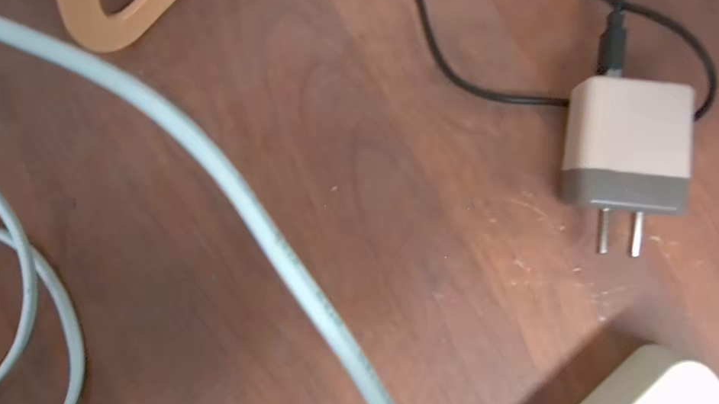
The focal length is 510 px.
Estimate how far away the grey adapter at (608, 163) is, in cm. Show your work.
Actual size ≈ 4.4 cm
Opposite edges: (563, 159), (690, 173)
Size in pixels = √((690 - 563)² + (173 - 159)²) = 128 px
Distance = focal length × actual size / size in pixels = 510 × 4.4 / 128 = 17.5 cm
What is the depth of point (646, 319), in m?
0.205
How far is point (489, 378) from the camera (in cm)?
20.2
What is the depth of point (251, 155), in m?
0.209
